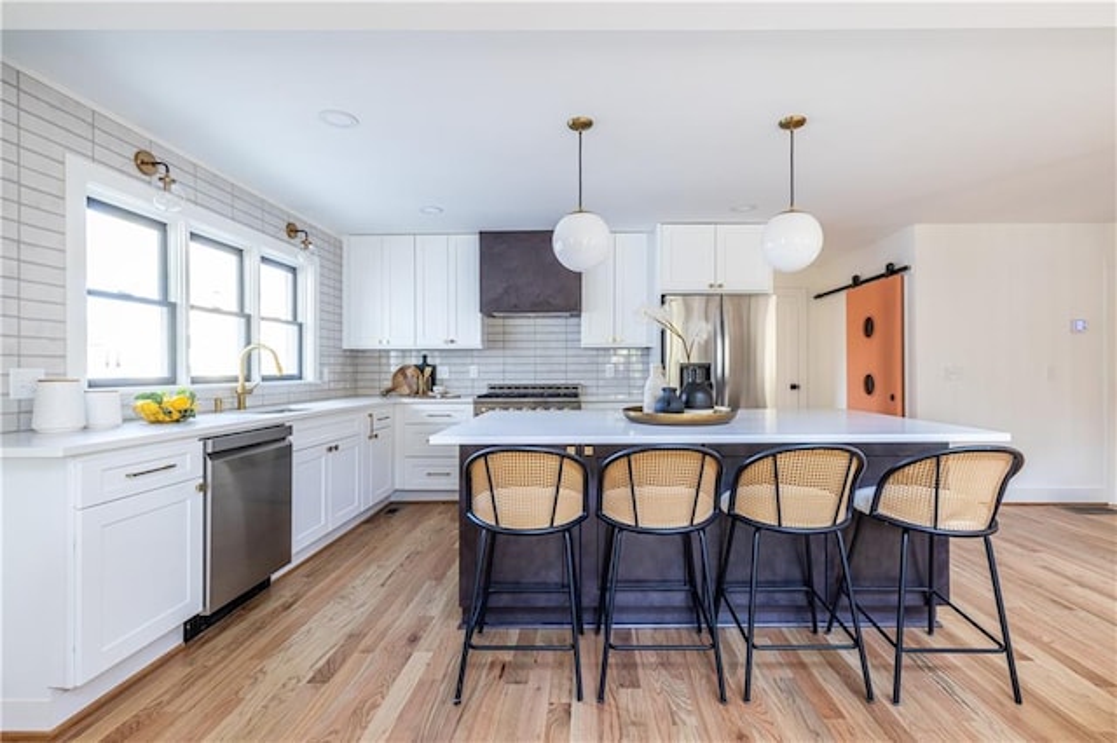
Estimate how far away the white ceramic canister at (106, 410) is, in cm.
212.7
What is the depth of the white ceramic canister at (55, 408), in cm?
196.5
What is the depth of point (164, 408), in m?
2.320
